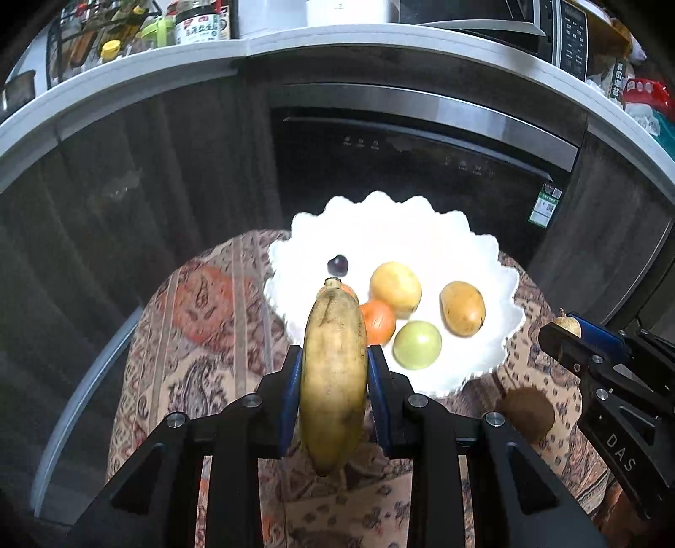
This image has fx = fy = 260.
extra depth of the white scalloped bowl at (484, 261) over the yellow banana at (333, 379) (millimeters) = 198
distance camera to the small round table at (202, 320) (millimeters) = 295
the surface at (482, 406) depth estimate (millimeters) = 218
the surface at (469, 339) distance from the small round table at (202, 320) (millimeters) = 319
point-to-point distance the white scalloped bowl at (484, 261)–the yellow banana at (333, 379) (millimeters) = 286
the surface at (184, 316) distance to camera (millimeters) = 297
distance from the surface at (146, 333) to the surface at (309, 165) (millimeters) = 444
